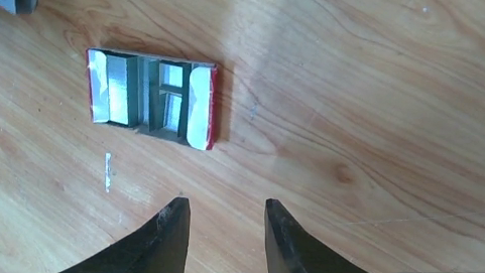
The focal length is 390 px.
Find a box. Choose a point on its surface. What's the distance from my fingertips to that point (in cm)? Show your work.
Where the fingertips would meet: pixel (226, 208), depth ≈ 14.9 cm
Box: pixel (157, 96), depth ≈ 18.7 cm
Forward = object depth - fingertip depth = 18.7 - 14.9 = 3.8 cm
Right of the fingertips ≈ -3.4 cm
Down from the fingertips ≈ -4.8 cm
Straight-line distance = √(forward² + right² + down²) = √(3.8² + (-3.4)² + (-4.8)²) = 7.0 cm
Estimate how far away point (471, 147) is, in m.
0.140
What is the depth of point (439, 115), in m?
0.142
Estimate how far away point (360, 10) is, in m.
0.142
